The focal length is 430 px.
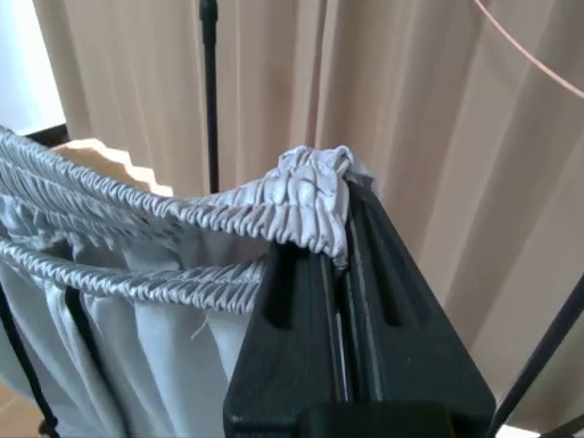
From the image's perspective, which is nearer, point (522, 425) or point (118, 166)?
point (522, 425)

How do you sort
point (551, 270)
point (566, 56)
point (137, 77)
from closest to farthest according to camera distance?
1. point (566, 56)
2. point (551, 270)
3. point (137, 77)

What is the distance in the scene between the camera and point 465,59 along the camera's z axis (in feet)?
2.150

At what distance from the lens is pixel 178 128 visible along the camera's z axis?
4.032 ft

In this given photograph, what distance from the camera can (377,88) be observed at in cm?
77.5

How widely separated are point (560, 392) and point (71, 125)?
173.4 centimetres

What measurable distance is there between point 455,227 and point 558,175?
0.212 meters

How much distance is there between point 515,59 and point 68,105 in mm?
1481

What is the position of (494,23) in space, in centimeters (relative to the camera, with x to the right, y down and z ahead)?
(28.5, -27.5, 59.6)

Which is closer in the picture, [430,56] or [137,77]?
[430,56]

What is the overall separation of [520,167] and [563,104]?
0.121m

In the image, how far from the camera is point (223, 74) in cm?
102.4

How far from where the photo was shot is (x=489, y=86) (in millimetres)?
662

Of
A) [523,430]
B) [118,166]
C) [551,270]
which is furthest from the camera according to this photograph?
[118,166]

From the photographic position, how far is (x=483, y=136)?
2.333 feet

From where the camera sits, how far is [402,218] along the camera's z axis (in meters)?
0.895

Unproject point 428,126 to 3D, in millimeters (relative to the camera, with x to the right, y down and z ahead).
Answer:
(239, -162, 752)

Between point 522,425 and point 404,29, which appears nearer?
point 404,29

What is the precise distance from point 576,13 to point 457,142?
0.248 metres

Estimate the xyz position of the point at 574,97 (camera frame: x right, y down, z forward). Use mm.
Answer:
(404, -174, 606)

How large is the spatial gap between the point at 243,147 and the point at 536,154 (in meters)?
0.654

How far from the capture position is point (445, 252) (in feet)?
2.913

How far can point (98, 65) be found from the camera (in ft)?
4.252
